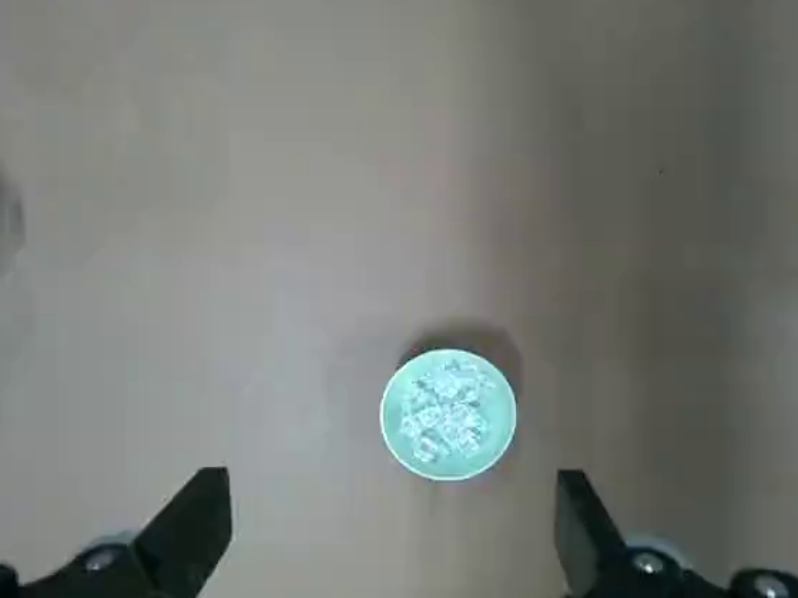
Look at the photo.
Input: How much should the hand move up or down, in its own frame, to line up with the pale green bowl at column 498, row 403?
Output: It's 0.110 m down.
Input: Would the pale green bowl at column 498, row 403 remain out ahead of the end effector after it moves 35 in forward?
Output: no
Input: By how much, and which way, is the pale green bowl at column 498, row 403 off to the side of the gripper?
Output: It comes to 0.076 m to the right.
